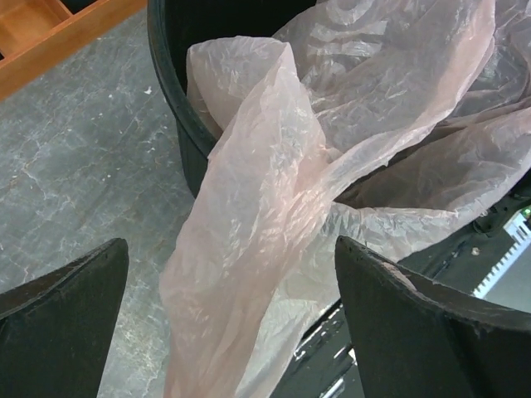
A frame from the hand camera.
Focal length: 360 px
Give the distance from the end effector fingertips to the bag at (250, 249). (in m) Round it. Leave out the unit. 0.01
